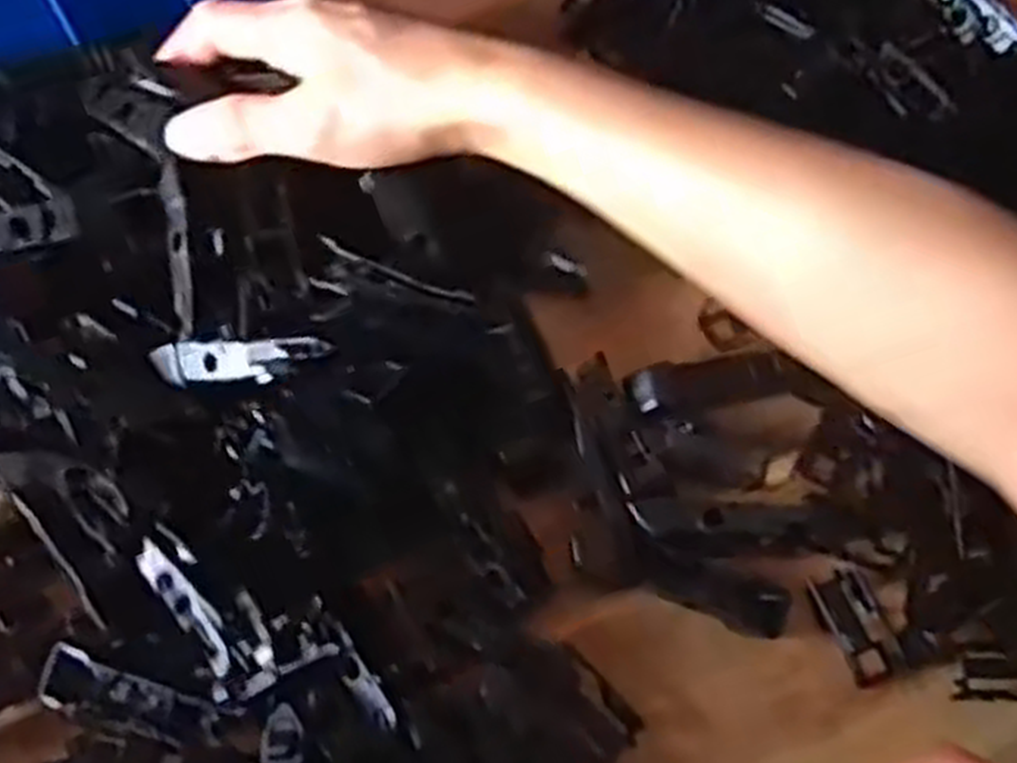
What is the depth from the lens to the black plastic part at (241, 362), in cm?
36.5
